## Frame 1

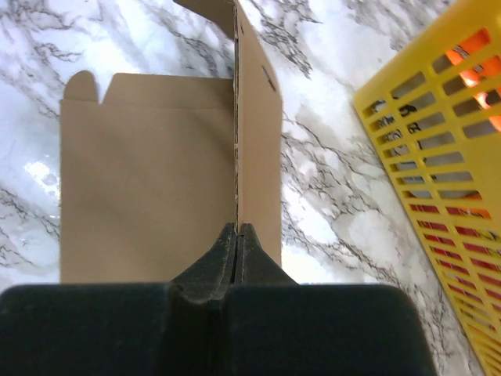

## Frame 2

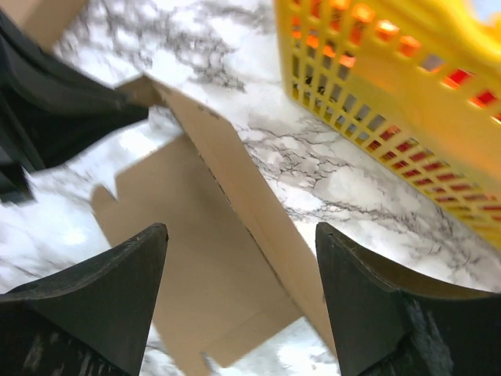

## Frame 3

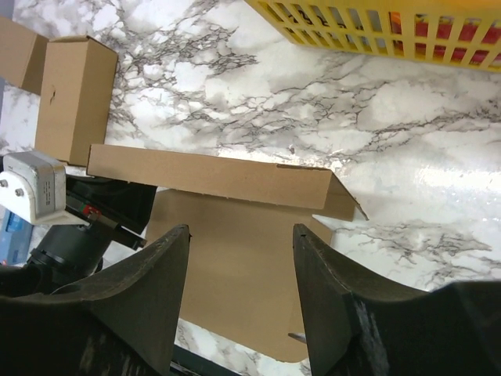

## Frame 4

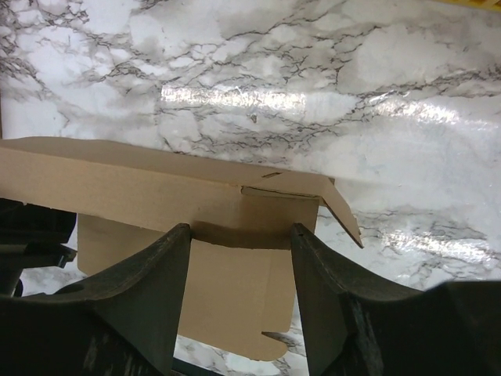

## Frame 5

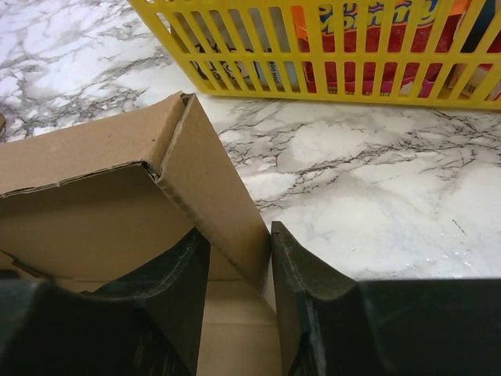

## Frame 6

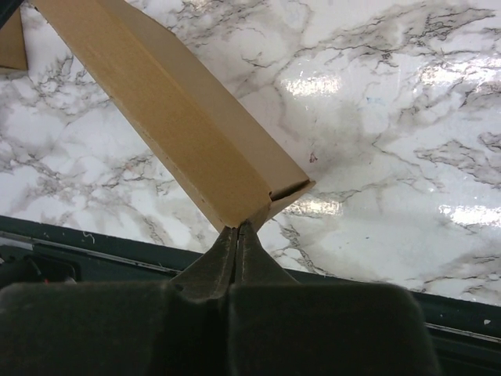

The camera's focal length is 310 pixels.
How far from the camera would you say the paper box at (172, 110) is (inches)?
6.6 in
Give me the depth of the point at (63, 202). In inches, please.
16.9 in
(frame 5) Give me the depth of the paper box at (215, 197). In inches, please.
4.5 in
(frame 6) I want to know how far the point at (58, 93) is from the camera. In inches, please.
15.4 in
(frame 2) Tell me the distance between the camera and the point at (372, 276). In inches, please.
3.2 in
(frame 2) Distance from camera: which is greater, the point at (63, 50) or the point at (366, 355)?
the point at (63, 50)
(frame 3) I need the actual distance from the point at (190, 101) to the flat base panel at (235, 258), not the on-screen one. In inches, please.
8.4 in
